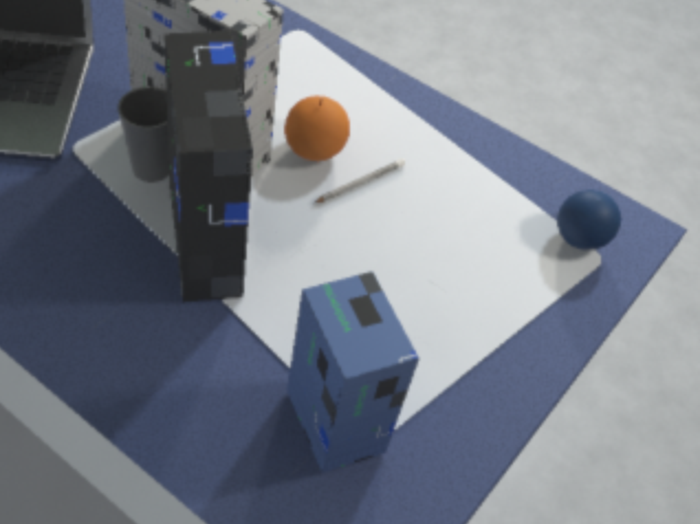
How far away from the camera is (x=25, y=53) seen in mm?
1146

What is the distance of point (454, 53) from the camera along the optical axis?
243.7 centimetres

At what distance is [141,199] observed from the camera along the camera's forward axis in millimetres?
1032

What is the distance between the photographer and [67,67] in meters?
1.14

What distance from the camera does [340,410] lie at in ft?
2.50

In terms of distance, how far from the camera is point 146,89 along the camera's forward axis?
1.01m

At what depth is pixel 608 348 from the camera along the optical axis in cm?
190.6

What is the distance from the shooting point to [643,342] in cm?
192.9

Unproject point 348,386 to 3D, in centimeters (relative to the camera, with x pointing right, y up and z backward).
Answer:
(-0.2, -10.0, -73.5)

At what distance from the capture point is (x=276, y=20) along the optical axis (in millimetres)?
930
